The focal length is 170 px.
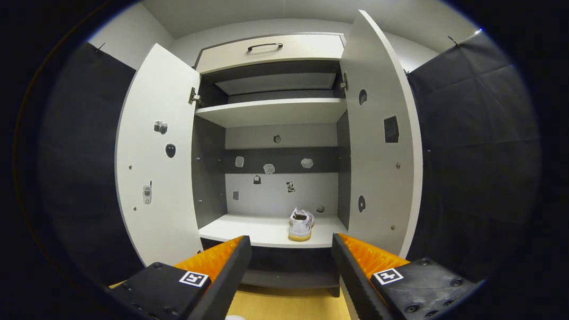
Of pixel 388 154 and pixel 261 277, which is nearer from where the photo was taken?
pixel 388 154

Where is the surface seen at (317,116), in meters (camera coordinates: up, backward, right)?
(0.182, -0.596, 0.120)

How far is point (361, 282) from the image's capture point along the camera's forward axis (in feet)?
0.208

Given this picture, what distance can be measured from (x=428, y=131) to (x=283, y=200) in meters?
0.994

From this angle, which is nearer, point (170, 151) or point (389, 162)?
point (389, 162)

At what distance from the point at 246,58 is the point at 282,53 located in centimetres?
12.0

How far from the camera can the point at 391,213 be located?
0.647ft

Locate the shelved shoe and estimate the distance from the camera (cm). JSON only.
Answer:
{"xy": [301, 224], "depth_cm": 47.6}

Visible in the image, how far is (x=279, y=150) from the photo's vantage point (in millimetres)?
722

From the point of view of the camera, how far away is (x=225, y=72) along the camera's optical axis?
49.7 cm

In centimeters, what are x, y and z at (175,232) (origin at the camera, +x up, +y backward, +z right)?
(-22.3, -35.3, -29.8)

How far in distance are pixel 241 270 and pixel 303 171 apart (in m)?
0.608

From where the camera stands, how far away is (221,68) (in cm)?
47.1

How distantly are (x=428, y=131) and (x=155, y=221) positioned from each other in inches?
53.31

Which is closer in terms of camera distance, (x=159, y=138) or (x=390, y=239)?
(x=390, y=239)

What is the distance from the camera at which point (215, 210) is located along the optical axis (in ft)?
2.030

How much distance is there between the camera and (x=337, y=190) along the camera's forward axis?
673 millimetres
